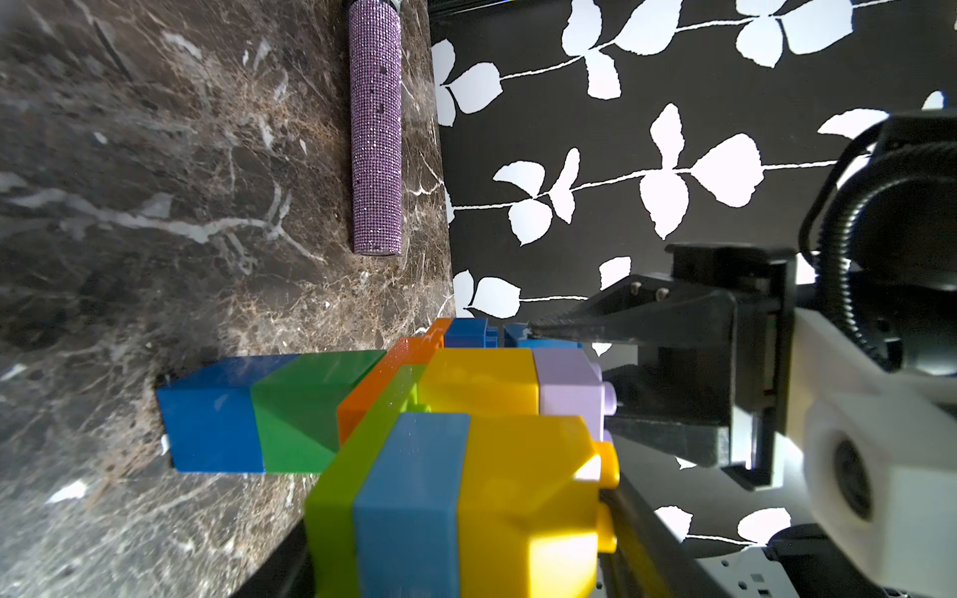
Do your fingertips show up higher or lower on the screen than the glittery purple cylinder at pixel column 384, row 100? Lower
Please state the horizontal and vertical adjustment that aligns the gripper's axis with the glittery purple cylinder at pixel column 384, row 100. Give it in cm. 6.6 centimetres to the left / 9.3 centimetres up
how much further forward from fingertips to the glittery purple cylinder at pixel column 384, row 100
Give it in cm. Roughly 23.0 centimetres
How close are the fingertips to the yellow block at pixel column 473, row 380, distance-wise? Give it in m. Roughly 0.026 metres
